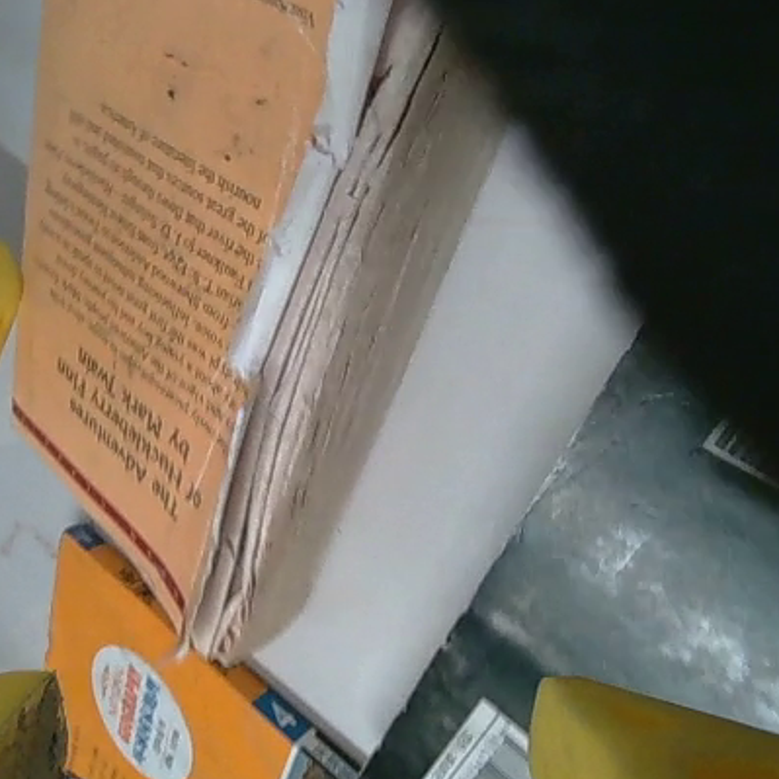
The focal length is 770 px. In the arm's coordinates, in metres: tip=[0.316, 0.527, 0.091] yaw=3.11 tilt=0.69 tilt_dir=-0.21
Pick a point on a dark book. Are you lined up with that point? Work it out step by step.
Dark book: at (662, 571)
Going straight down, the gripper lands at: (505, 535)
Error right in the image ≈ 0.027 m
Error up in the image ≈ 0.004 m
Image right, in the arm's axes = (cos(yaw), sin(yaw)) = (cos(3.11), sin(3.11)) = (-1.000, 0.032)
Image up, in the arm's axes = (-sin(yaw), cos(yaw)) = (-0.032, -1.000)
Move = error right × image right + error up × image up = 0.027 × (-1.000, 0.032) + 0.004 × (-0.032, -1.000) = (-0.027, -0.003) m
New position = tip + move = (0.316, 0.527) + (-0.027, -0.003) = (0.289, 0.524) m
Length of the move = √((-0.027)² + (-0.003)²) = 0.027 m
Lined up (within 0.02 m)? 0.027 ≥ 0.02, so no
